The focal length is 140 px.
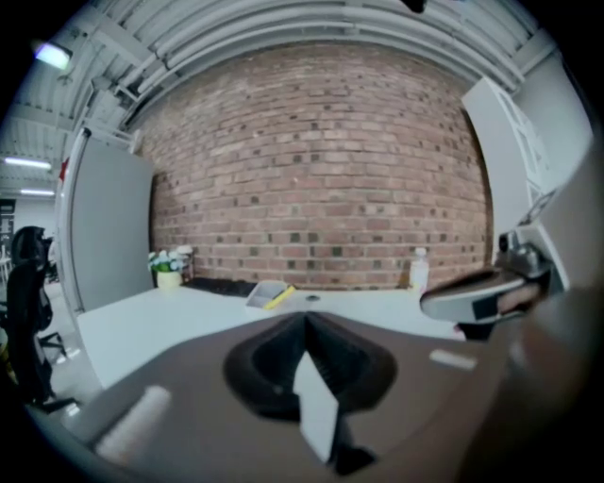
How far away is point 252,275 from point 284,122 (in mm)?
757

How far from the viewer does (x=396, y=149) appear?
519 mm

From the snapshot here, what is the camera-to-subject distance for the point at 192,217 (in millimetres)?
650

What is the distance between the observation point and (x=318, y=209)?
57.7 cm

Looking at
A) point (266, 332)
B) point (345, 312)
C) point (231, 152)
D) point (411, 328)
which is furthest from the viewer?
point (231, 152)

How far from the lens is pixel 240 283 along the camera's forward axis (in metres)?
0.592

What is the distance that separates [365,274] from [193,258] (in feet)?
2.847

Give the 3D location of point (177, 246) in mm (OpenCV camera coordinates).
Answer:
(-734, 27, 674)

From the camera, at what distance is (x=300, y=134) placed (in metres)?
0.563

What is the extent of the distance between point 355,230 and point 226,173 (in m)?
0.669

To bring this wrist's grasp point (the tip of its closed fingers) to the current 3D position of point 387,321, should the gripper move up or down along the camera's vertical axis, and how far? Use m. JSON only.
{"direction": "down", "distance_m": 0.173}

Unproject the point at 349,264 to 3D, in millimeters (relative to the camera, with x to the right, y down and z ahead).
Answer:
(194, 95, 577)

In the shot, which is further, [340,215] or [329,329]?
[340,215]

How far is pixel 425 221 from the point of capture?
20.74 inches

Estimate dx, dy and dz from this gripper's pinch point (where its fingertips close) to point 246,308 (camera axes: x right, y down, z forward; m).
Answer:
(-0.152, 0.118, 0.219)

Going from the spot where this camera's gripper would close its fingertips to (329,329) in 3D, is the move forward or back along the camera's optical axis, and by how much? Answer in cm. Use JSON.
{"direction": "back", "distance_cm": 3.4}

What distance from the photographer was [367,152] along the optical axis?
1.768 ft

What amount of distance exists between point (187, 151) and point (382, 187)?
43.36 inches

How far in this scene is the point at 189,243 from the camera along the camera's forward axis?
26.07 inches

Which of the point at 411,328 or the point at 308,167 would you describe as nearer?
the point at 411,328

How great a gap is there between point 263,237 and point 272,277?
0.607 feet

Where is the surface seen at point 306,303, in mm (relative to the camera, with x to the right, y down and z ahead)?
(10, 217, 478)

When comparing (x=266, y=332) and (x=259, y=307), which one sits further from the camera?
(x=259, y=307)

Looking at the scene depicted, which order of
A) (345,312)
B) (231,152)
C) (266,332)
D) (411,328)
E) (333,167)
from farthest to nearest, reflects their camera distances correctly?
(231,152)
(333,167)
(345,312)
(411,328)
(266,332)

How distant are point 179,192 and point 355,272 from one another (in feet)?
3.401

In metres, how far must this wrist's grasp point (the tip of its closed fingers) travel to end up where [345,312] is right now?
0.365

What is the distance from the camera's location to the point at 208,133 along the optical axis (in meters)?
0.615
